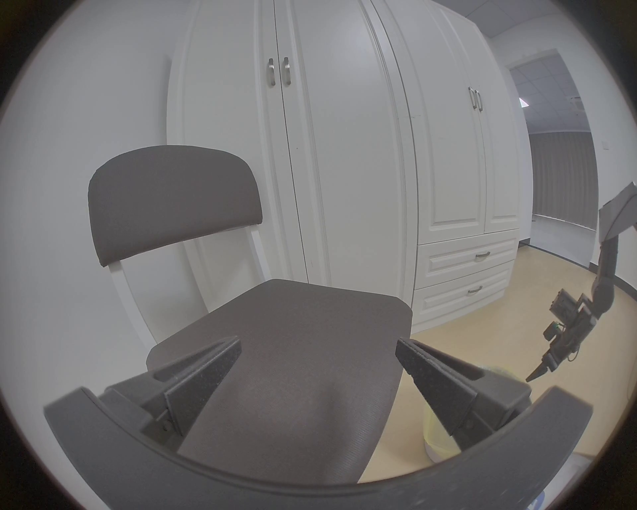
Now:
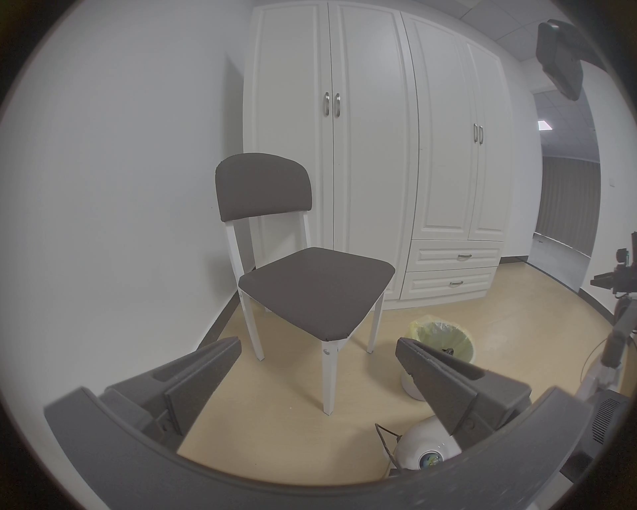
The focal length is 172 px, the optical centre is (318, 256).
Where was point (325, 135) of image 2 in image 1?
[274, 112]
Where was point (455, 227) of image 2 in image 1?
[469, 220]
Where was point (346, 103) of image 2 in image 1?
[298, 68]
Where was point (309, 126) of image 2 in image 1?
[249, 104]
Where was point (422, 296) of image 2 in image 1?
[436, 314]
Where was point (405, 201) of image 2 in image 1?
[402, 191]
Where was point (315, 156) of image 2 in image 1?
[261, 143]
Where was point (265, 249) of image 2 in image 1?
[213, 286]
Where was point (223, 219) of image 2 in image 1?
[102, 262]
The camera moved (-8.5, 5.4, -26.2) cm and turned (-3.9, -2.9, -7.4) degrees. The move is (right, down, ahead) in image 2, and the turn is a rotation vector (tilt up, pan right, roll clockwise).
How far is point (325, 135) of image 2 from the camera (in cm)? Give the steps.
In image 1: (274, 112)
Lens distortion: too large to triangulate
Depth by eye ≈ 63.7 cm
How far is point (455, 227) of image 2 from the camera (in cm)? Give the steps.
In image 1: (469, 220)
Lens distortion: too large to triangulate
Depth by eye ≈ 77.9 cm
